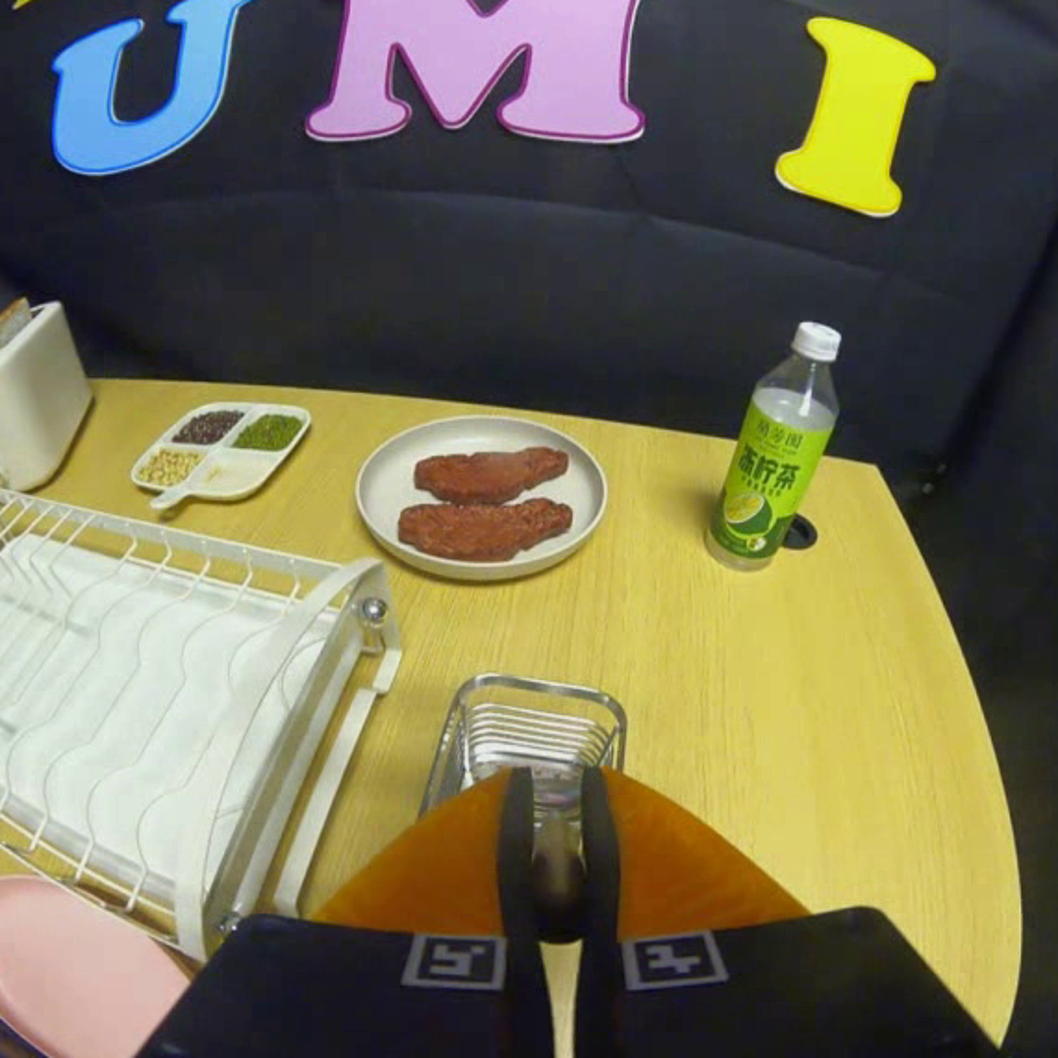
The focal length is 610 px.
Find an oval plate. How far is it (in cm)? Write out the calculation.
Position in the image: (388, 491)
Endpoints: (356, 498), (604, 498)
Size in pixels = 604 − 356 = 248 px
Real size ≈ 19.7 cm
Depth = focal length × real size ÷ size in pixels = 610 × 19.7 ÷ 248 = 48.5 cm
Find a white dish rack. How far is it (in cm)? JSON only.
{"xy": [91, 664], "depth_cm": 30.6}
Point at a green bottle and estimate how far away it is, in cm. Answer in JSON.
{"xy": [792, 414], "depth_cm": 36.4}
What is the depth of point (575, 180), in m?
0.51
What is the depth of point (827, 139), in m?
0.45
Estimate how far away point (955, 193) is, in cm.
46.6
